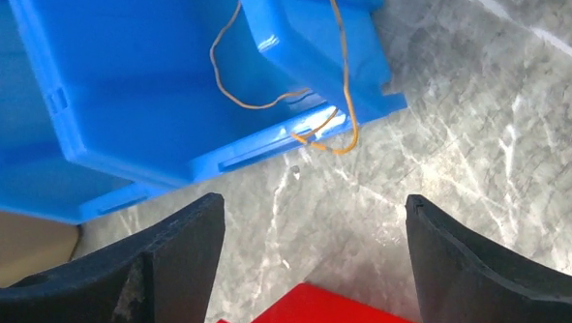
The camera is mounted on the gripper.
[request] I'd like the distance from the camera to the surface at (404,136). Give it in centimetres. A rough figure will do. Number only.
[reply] 24
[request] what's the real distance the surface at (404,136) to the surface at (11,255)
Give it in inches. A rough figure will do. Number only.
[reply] 15
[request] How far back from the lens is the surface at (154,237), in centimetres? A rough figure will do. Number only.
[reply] 10
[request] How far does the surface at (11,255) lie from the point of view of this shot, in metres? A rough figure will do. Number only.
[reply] 0.43
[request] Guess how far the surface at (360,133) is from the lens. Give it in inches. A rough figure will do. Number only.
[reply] 10
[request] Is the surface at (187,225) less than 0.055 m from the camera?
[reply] No
